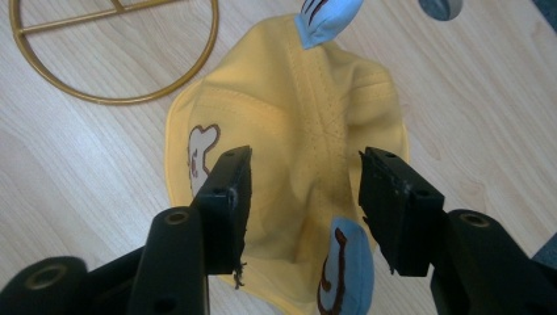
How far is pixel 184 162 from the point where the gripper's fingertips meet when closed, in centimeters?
13.7

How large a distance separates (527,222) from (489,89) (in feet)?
0.441

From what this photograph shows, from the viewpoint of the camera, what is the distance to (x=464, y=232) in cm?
6.2

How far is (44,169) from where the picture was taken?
21.8cm

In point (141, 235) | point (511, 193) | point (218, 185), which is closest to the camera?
point (218, 185)

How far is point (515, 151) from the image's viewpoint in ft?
0.918

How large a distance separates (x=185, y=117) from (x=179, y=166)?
0.038 metres

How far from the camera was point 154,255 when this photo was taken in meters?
0.057

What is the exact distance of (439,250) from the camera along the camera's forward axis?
71 millimetres

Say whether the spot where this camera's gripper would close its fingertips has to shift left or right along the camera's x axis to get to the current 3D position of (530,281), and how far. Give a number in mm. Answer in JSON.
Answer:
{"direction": "right", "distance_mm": 35}

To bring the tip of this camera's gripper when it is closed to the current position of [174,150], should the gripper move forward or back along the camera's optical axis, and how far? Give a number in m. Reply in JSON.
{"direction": "forward", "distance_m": 0.113}

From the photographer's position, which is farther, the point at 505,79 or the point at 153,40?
the point at 505,79

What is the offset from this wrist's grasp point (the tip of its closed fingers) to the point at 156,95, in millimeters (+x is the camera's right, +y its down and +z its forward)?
(-108, -57, 121)

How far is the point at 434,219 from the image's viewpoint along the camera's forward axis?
7.2 centimetres

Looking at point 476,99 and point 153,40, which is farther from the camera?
point 476,99

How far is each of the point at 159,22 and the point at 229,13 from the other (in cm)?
6.0

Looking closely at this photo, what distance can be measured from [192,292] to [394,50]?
284 mm

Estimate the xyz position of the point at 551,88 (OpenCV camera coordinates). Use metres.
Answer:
(0.281, -0.071, 0.292)

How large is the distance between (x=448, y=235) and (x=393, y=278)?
21.4cm

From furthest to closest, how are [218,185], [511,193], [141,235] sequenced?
1. [511,193]
2. [141,235]
3. [218,185]

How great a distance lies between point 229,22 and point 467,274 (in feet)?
0.829

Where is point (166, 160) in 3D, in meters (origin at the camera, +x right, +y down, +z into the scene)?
(-0.090, 0.003, 0.229)

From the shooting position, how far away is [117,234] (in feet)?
0.728

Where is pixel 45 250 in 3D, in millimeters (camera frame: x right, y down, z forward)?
(-175, 70, 213)

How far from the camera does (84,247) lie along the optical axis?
0.217 m

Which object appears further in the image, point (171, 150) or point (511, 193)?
point (511, 193)

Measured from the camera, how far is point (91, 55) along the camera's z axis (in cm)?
23.0
